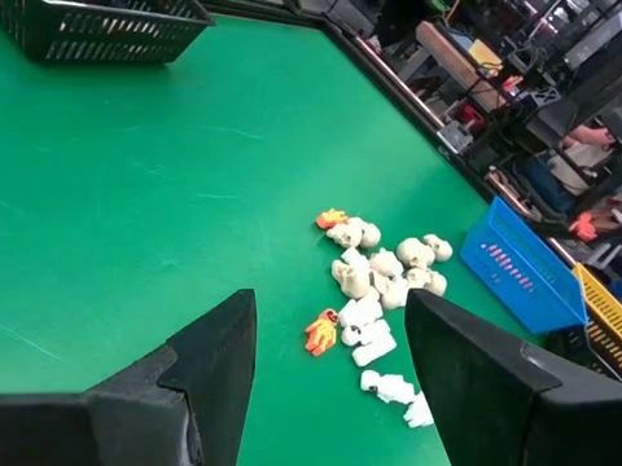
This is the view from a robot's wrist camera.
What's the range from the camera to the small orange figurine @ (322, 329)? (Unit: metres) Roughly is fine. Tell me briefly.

The small orange figurine @ (322, 329) lies at roughly 0.27 m from the camera.

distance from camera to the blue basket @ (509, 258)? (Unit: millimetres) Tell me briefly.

From the lens, the blue basket @ (509, 258) is about 453 mm away.

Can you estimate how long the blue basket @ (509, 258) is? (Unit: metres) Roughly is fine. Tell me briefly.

At its longest, the blue basket @ (509, 258) measures roughly 0.15 m.

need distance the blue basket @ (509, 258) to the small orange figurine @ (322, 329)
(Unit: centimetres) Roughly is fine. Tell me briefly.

Going straight from the blue basket @ (509, 258) to the small orange figurine @ (322, 329) covers 29 cm.

